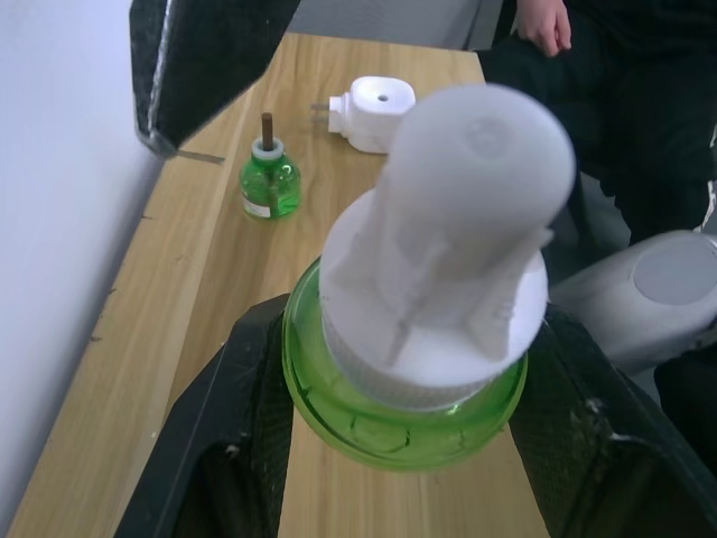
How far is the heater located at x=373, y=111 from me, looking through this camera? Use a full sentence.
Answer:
The heater located at x=373, y=111 is at a depth of 34.6 centimetres.
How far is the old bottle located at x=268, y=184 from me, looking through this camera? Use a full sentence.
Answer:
The old bottle located at x=268, y=184 is at a depth of 30.2 centimetres.
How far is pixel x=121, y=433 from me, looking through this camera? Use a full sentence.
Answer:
Pixel x=121, y=433 is at a depth of 22.9 centimetres.
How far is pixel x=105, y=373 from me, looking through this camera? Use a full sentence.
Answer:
Pixel x=105, y=373 is at a depth of 24.9 centimetres.
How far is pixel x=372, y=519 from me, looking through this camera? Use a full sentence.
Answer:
Pixel x=372, y=519 is at a depth of 21.0 centimetres.
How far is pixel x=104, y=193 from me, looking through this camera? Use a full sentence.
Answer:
Pixel x=104, y=193 is at a depth of 30.0 centimetres.
